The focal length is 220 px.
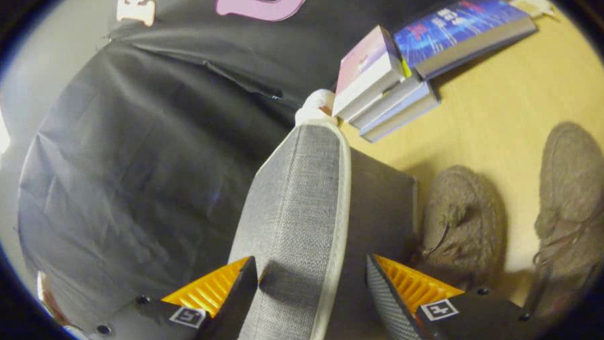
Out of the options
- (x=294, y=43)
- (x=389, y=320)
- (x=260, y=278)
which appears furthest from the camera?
(x=294, y=43)

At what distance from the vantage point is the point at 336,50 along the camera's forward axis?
66.9 cm

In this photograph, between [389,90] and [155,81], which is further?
[155,81]

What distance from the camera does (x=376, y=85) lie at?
0.299 metres

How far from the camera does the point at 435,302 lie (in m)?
0.060

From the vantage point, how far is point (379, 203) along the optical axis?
20.4cm

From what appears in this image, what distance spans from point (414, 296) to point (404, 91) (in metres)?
0.317

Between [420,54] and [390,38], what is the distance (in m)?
0.145

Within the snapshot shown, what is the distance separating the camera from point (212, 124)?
2.686ft

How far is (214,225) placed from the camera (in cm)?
72.0

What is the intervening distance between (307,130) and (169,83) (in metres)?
0.935

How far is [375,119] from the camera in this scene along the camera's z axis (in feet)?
1.177

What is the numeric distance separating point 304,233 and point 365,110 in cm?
28.9

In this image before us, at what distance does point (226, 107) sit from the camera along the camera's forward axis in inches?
33.55

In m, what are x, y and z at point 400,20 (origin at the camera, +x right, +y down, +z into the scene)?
(0.293, -0.531, 0.469)

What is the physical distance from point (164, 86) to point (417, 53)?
38.00 inches

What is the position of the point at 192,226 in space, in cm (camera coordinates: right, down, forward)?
(-39.3, 22.6, 68.9)

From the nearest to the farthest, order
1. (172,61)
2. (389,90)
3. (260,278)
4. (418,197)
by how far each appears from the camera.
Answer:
(260,278) < (418,197) < (389,90) < (172,61)

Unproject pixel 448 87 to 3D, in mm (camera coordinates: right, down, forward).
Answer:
(224, -148, 261)

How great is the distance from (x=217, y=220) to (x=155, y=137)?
1.448 feet

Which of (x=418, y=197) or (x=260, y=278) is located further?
(x=418, y=197)

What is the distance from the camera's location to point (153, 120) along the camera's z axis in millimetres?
724

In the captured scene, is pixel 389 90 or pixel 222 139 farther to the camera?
pixel 222 139
